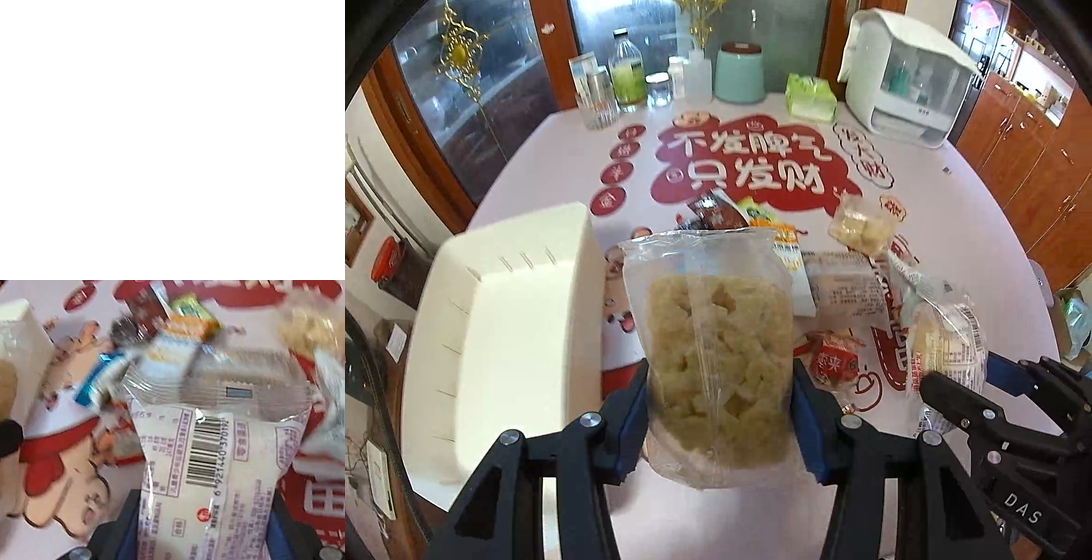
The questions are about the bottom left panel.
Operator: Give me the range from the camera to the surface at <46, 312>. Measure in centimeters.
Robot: About 44.4 cm
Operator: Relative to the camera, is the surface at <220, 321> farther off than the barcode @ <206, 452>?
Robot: Yes
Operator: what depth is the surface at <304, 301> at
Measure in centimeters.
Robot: About 26.9 cm
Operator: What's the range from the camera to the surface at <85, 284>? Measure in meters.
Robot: About 0.452 m
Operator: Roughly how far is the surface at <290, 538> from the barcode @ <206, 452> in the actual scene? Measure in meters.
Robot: About 0.038 m
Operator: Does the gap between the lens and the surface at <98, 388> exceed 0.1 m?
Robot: Yes
